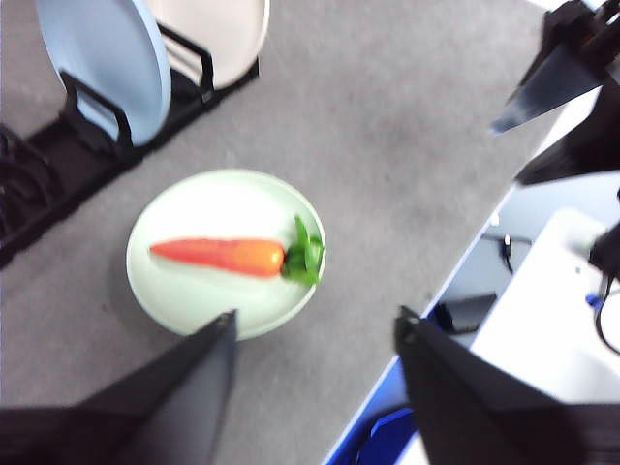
### In a right-to-left scan of the image, is the plate at (x=208, y=207) met before or after the midpoint? Return JSON.
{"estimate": "after"}

### Taking x to grow rightward, would the offset dx = x_object - x_centre for the plate at (x=208, y=207) be positive or negative? Return JSON.
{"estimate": "negative"}

### If the carrot at (x=218, y=254) slid straight toward the gripper, which way would it move across this image, right or left? Return JSON.
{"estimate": "right"}

